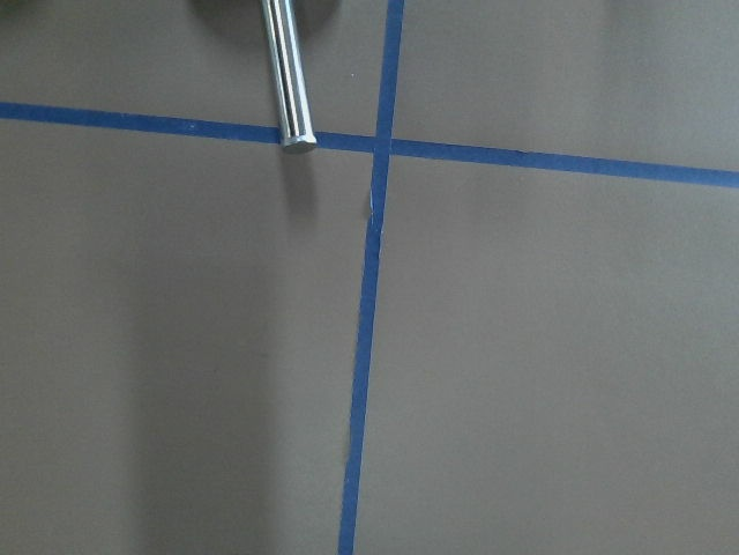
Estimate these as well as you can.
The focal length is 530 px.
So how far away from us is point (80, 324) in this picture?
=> Around 13.2 inches.
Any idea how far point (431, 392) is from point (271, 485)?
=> Roughly 4.7 inches in a straight line.
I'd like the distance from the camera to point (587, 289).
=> Somewhere near 13.6 inches.
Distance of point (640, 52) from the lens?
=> Roughly 13.4 inches.
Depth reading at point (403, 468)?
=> Point (403, 468) sits about 13.7 inches away.
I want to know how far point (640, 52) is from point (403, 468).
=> About 12.1 inches apart.
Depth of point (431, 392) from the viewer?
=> Close to 13.6 inches.
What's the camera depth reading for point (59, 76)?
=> Point (59, 76) sits about 12.9 inches away.
